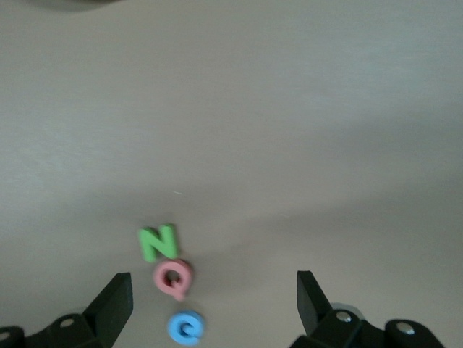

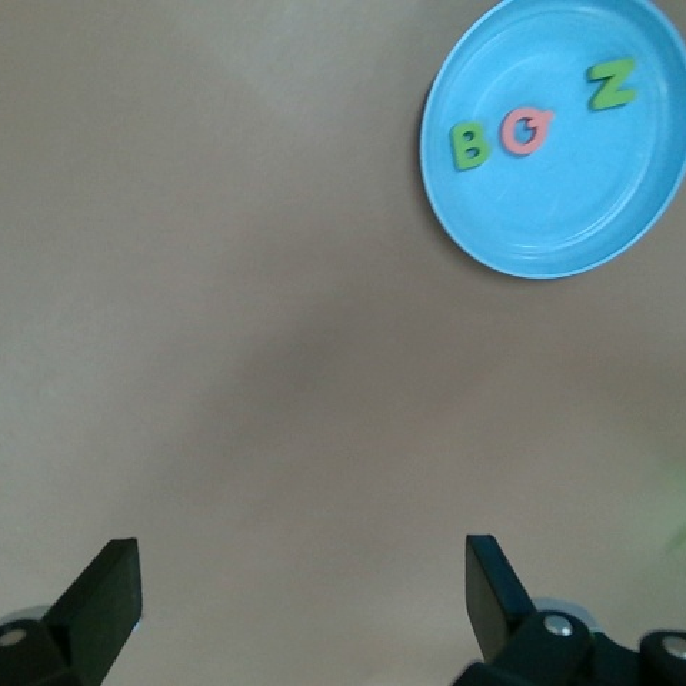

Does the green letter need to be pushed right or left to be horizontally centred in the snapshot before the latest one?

right

